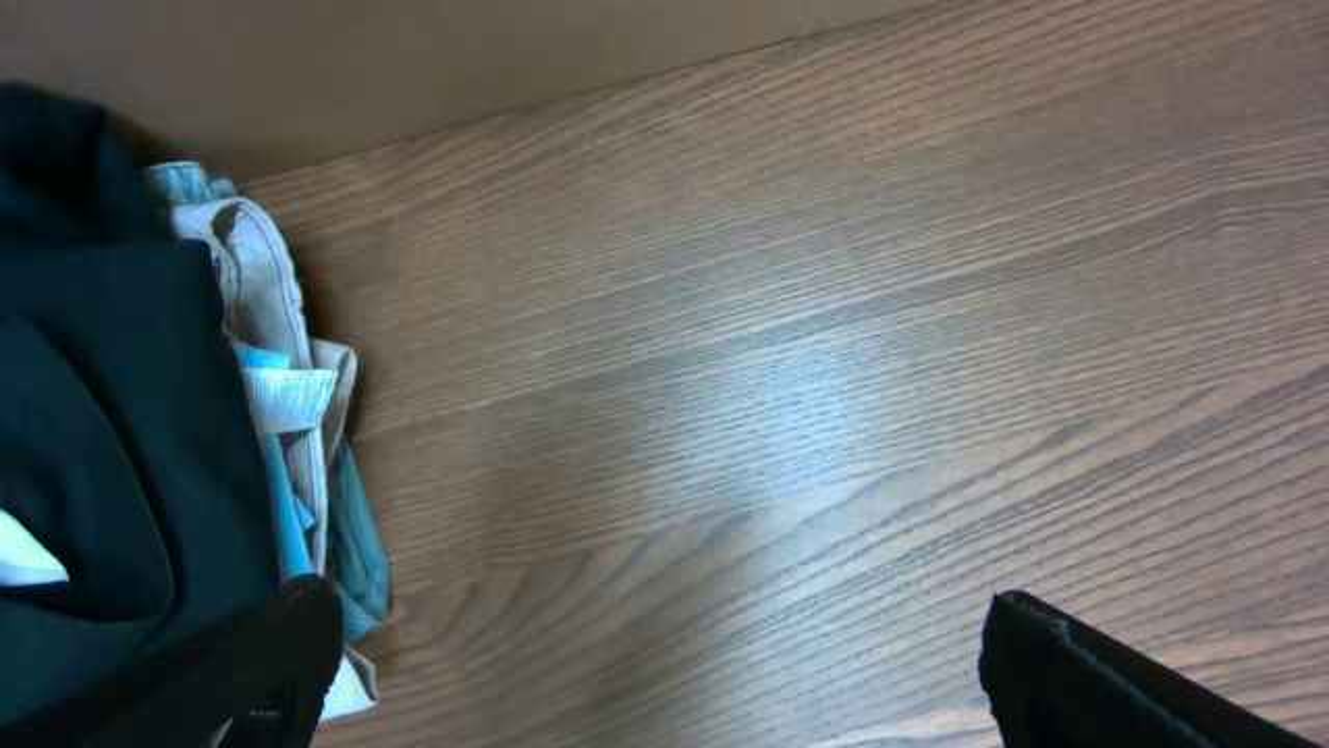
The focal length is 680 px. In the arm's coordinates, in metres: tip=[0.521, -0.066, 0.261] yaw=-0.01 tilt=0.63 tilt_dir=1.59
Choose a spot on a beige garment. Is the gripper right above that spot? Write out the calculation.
Beige garment: at (262, 248)
Where the gripper would land: (672, 529)
Gap right in the image ≈ -0.193 m
Gap up in the image ≈ 0.129 m
Image right, in the arm's axes = (cos(yaw), sin(yaw)) = (cos(-0.01), sin(-0.01)) = (1.000, -0.010)
Image up, in the arm's axes = (-sin(yaw), cos(yaw)) = (0.010, 1.000)
Move = gap right * image right + gap up * image up = -0.193 * (1.000, -0.010) + 0.129 * (0.010, 1.000) = (-0.192, 0.131) m
New position = tip + move = (0.521, -0.066) + (-0.192, 0.131) = (0.329, 0.065) m
Length of the move = sqrt((-0.192)^2 + 0.131^2) = 0.232 m
Lined up (within 0.02 m)? 0.232 >= 0.02, so no
